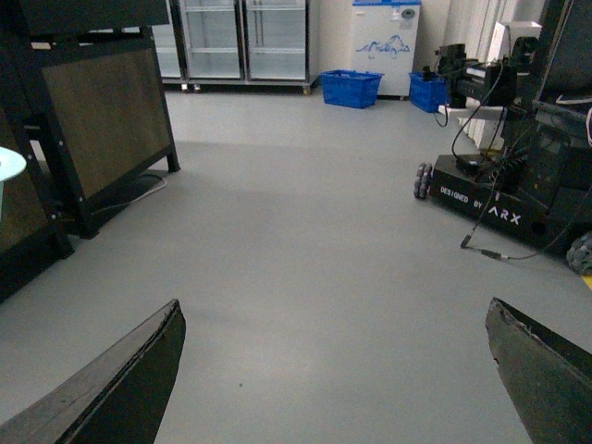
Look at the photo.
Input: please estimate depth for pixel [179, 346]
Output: I'd estimate 104 mm.
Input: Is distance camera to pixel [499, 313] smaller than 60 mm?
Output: No
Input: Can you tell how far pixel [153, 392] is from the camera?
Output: Looks like 82 mm.
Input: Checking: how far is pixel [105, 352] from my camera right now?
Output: It's roughly 75 mm from the lens.
